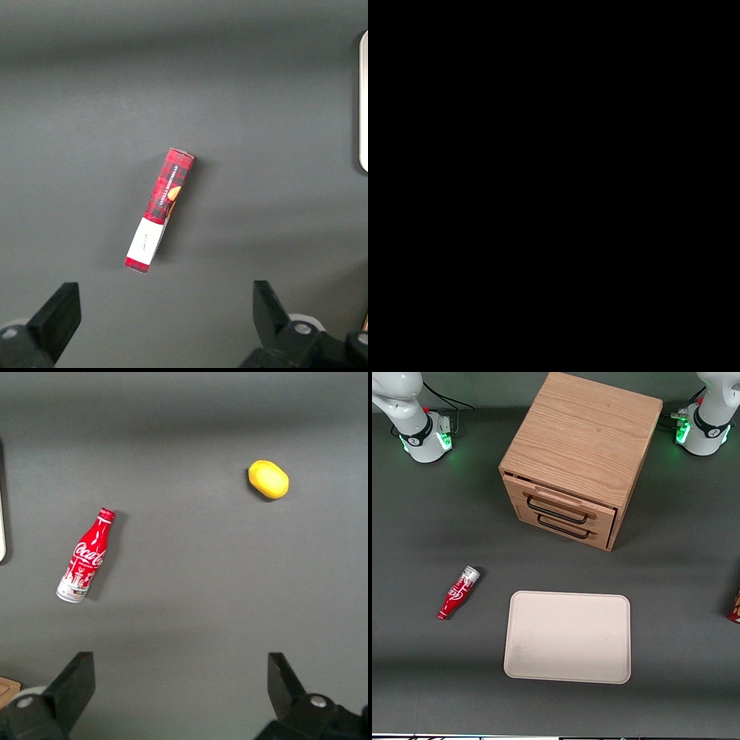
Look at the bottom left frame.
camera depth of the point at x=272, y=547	58 centimetres
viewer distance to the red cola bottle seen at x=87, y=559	55 centimetres
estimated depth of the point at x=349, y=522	57 centimetres
